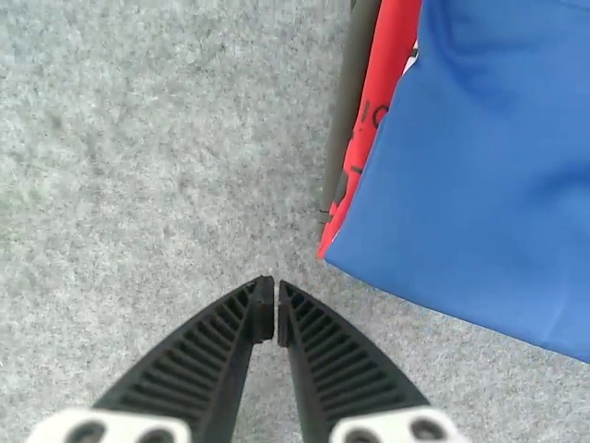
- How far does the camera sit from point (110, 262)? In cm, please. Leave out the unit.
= 26
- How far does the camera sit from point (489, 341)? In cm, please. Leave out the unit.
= 28
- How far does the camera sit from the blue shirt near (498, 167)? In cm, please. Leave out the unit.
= 19
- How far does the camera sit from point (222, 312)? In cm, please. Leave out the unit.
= 11
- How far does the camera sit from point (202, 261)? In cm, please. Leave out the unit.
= 26
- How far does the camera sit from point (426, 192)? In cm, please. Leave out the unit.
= 19
